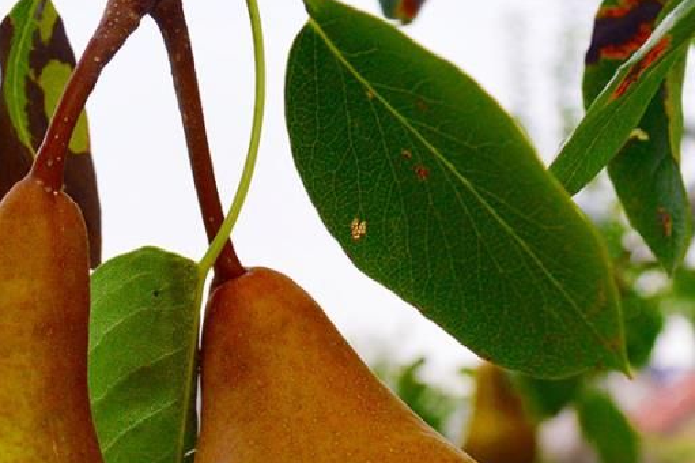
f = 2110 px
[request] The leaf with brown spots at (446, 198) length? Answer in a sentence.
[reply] Tip to tip, the leaf with brown spots at (446, 198) measures about 0.081 m.
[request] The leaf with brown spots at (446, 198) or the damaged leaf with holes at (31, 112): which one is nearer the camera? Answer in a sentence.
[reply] Comparing the leaf with brown spots at (446, 198) and the damaged leaf with holes at (31, 112), the smaller distance from the camera belongs to the leaf with brown spots.
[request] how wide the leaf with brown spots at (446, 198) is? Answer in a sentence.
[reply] The span of the leaf with brown spots at (446, 198) from edge to edge is 0.037 m.
